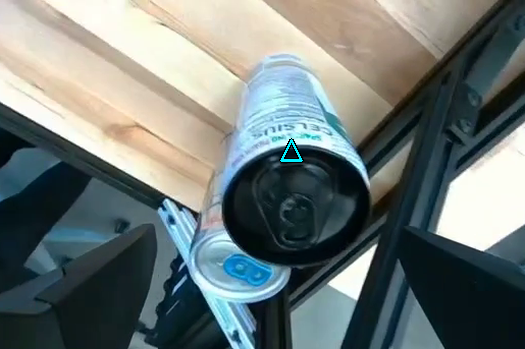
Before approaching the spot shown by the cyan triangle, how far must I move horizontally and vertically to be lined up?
Move the gripper 2 mm to the right and 26 mm up.
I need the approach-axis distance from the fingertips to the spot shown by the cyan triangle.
13 mm more.
